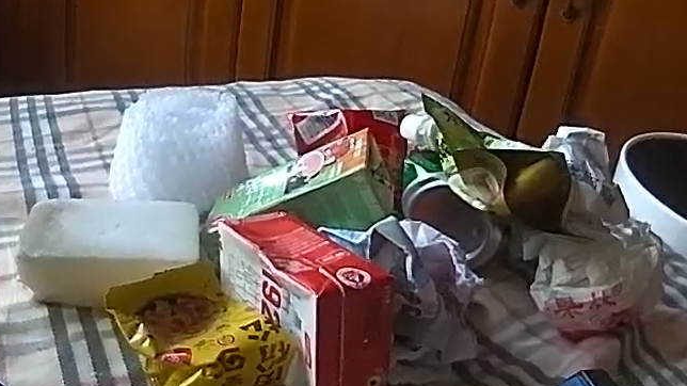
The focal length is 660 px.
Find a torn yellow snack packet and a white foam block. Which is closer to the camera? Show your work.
Torn yellow snack packet: pixel (213, 355), depth ≈ 21.0 cm
White foam block: pixel (77, 250), depth ≈ 26.5 cm
Depths: 21.0 < 26.5
Answer: torn yellow snack packet
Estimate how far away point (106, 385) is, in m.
0.24
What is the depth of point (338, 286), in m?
0.21
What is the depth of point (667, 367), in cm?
27.1
